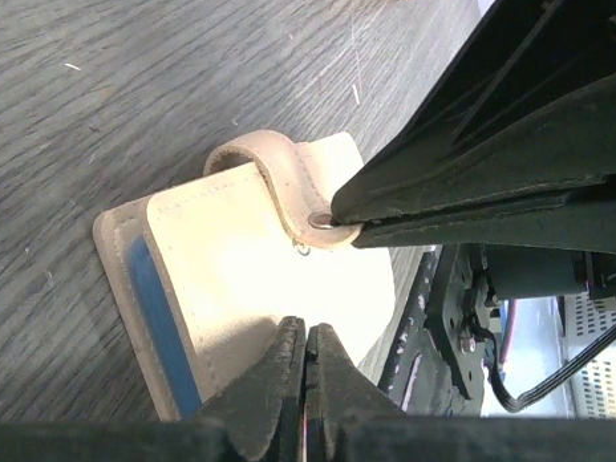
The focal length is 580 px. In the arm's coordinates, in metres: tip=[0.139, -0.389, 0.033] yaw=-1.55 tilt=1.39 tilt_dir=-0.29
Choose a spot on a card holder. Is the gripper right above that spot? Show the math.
Card holder: at (260, 262)
Going straight down, the gripper lands at: (302, 334)
Gap right in the picture: about -0.017 m
Gap up in the picture: about 0.015 m
Picture right, in the arm's axes = (cos(yaw), sin(yaw)) = (cos(-1.55), sin(-1.55)) = (0.021, -1.000)
Picture up, in the arm's axes = (-sin(yaw), cos(yaw)) = (1.000, 0.021)
Move = gap right * picture right + gap up * picture up = -0.017 * (0.021, -1.000) + 0.015 * (1.000, 0.021) = (0.015, 0.017) m
New position = tip + move = (0.139, -0.389) + (0.015, 0.017) = (0.154, -0.372) m
Distance to move = sqrt(0.015^2 + 0.017^2) = 0.023 m
Lined up (within 0.02 m)? 0.023 >= 0.02, so no
